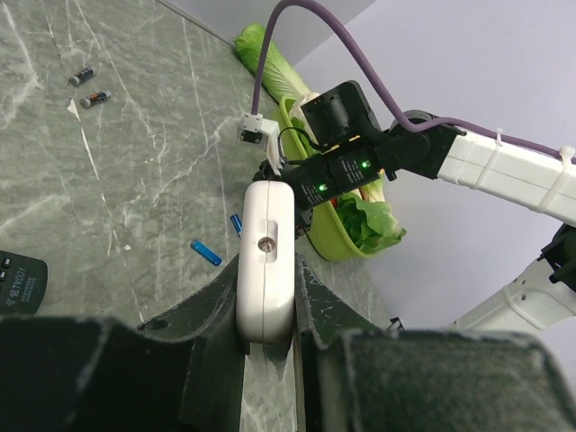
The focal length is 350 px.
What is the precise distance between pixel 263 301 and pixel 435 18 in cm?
89.9

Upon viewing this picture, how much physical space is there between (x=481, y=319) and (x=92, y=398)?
51.5 cm

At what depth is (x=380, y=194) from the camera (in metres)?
0.791

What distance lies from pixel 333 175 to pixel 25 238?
1.008ft

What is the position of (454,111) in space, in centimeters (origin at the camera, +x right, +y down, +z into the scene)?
(36.8, -23.4, 76.5)

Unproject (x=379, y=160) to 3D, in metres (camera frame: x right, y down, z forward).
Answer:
(0.105, -0.065, 0.399)

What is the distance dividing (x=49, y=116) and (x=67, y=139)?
27 mm

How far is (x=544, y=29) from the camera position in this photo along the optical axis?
2.251 ft

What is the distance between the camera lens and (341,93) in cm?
39.3

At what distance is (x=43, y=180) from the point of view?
0.310m

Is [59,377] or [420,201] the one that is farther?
[420,201]

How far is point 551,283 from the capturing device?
397 millimetres

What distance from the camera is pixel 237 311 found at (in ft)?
0.279

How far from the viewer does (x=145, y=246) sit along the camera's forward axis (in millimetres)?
366

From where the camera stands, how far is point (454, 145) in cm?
36.5

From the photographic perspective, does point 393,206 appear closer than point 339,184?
No

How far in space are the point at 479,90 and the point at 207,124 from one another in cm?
57.8

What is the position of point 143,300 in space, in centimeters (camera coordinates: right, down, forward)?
(-13.7, 7.9, 33.7)

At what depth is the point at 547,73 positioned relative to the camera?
2.249 feet

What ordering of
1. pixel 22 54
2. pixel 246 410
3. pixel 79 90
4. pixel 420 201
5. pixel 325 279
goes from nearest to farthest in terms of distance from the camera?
1. pixel 246 410
2. pixel 22 54
3. pixel 79 90
4. pixel 325 279
5. pixel 420 201

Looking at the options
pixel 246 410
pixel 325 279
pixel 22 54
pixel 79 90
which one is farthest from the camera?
pixel 325 279

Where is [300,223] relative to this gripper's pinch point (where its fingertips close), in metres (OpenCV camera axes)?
(0.023, -0.011, 0.300)

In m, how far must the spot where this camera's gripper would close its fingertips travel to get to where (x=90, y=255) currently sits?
0.238

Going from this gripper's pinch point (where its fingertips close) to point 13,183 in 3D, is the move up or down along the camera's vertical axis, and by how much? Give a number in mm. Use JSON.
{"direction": "up", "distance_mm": 47}

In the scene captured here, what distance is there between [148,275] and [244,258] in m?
0.283

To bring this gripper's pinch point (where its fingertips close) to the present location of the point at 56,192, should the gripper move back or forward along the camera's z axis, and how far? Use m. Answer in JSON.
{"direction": "forward", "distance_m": 0.165}

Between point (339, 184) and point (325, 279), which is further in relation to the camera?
point (325, 279)
